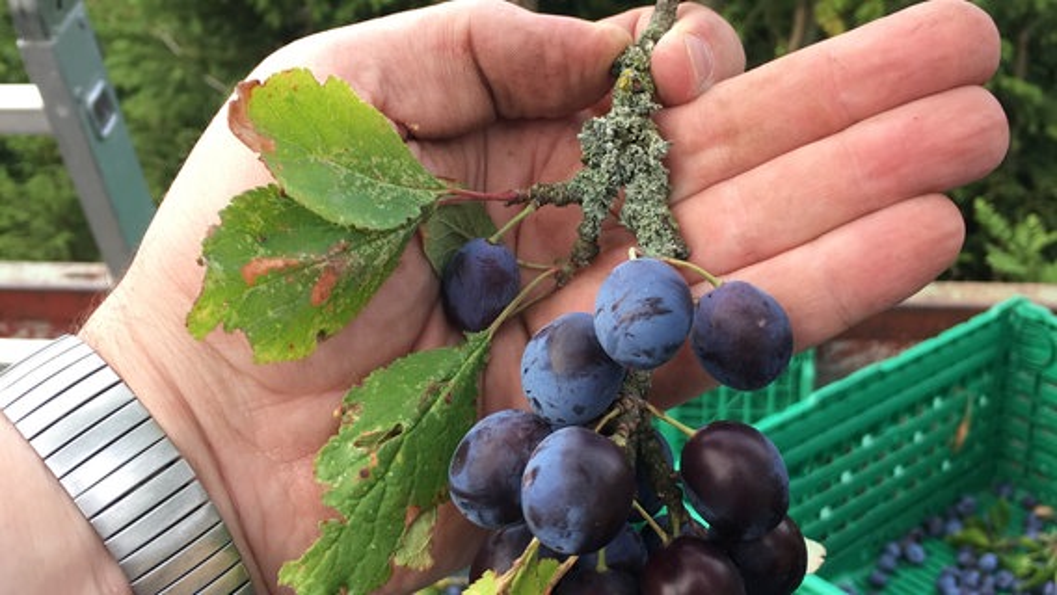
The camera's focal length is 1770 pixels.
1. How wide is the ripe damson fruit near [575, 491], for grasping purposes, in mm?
23
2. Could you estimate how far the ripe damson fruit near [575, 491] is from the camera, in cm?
36.5
